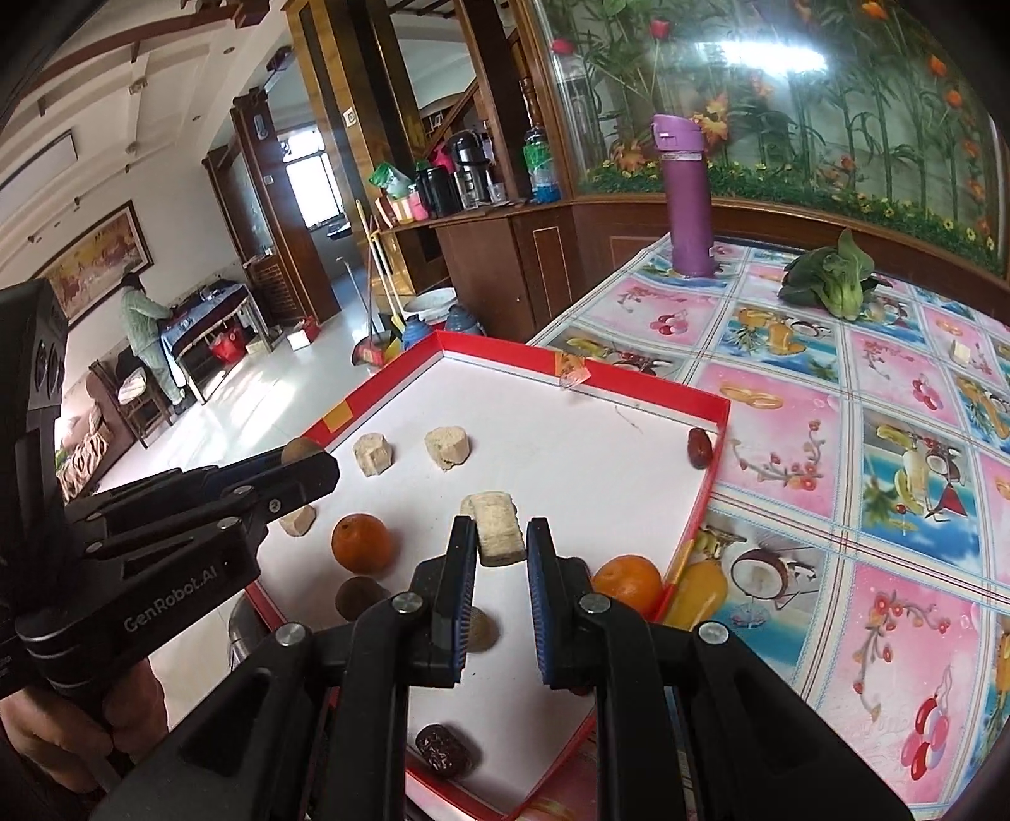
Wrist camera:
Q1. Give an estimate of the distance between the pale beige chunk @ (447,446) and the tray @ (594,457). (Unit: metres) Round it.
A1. About 0.09 meters

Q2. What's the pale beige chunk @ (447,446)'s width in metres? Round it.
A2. About 0.03 meters

